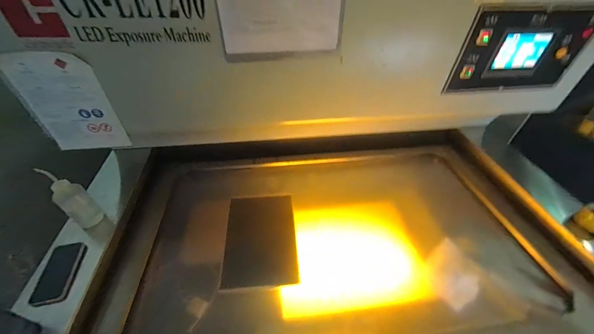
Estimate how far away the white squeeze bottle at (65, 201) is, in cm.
70.9
